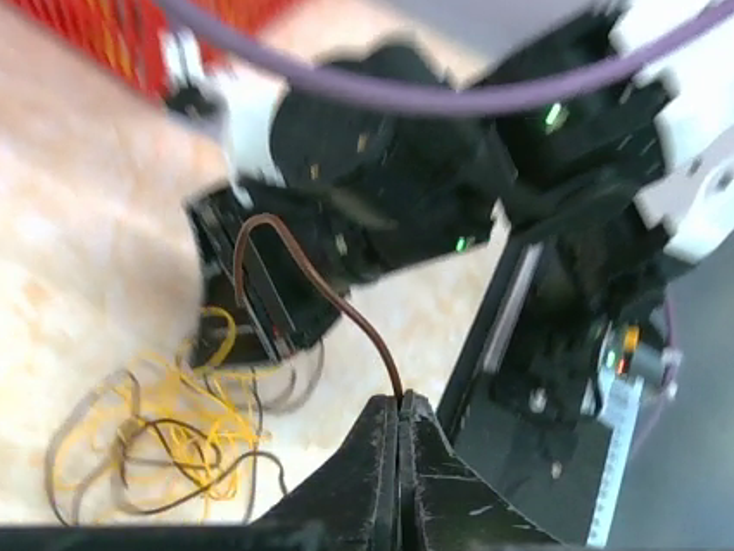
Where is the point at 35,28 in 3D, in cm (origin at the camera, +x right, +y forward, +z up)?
(-26.5, 56.3, 19.7)

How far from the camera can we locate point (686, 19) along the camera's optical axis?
10.60 inches

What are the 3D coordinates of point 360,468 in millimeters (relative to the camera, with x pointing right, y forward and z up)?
(-1, 98, -28)

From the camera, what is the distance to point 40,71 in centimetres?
54.3

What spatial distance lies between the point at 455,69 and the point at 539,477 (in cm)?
40.3

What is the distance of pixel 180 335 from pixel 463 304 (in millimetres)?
216

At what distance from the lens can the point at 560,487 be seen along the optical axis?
18.30 inches

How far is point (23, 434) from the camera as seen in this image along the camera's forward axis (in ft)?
1.330

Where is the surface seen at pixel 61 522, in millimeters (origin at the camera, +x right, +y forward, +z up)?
(-177, 386, -143)

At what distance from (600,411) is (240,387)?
0.885ft

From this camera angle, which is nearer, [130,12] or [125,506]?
[125,506]

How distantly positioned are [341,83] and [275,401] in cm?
26.7

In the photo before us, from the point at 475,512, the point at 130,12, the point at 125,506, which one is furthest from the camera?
the point at 130,12

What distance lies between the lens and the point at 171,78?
352 mm

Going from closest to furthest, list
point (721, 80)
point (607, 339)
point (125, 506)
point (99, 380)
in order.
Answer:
1. point (721, 80)
2. point (125, 506)
3. point (99, 380)
4. point (607, 339)

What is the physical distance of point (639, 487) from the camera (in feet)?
1.593

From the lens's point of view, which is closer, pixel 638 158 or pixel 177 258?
pixel 638 158

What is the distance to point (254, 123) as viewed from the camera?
0.331 meters

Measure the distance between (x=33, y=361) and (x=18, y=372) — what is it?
1.1cm

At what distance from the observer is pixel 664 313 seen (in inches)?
22.70

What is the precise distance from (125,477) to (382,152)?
271 millimetres

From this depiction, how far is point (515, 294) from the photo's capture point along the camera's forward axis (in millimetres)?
541

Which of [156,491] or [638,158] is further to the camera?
[156,491]
